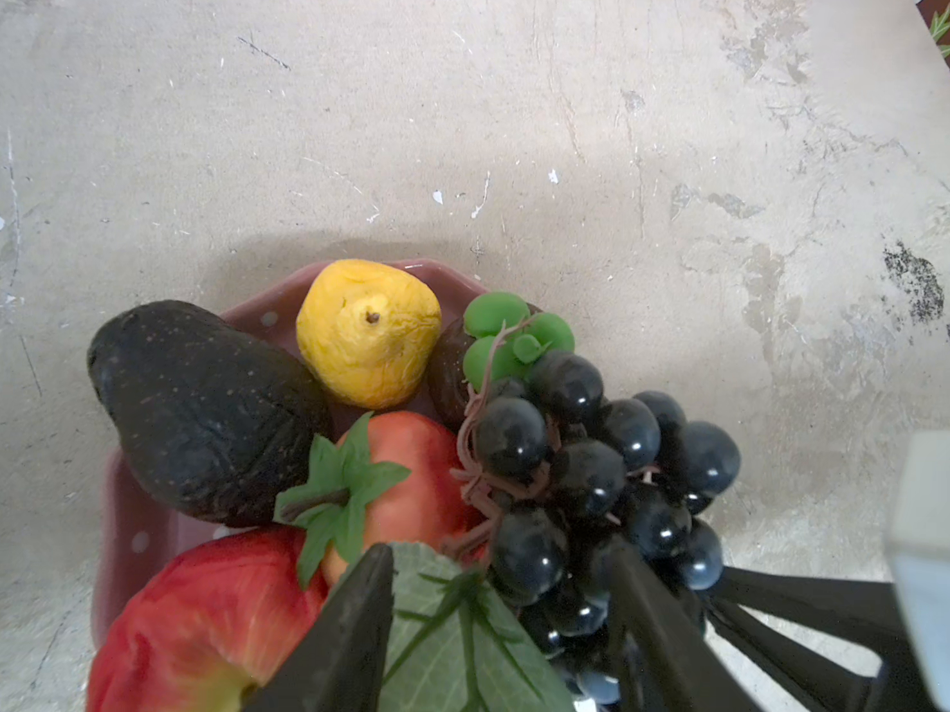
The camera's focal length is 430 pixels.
Fingertips: closer than 5 in to the red apple? Write 1 for yes and 0 for no. 1
Is the pink dotted fruit bowl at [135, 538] left or right of the robot hand? left
From the fingertips, how would one move along the gripper's axes to arrive at the dark avocado? A rough figure will do. 3 in to the left, then 0 in up, then 2 in forward
Robot: what's my move to the yellow lemon in my own frame, on all axes? A rough figure will do. 2 in to the left, then 1 in up, then 3 in forward
Camera distance of the strawberry? A rough figure will do. 5 in
What's the left-right separation from the fingertips to the strawberry? A rough figure will do. 1 in to the left
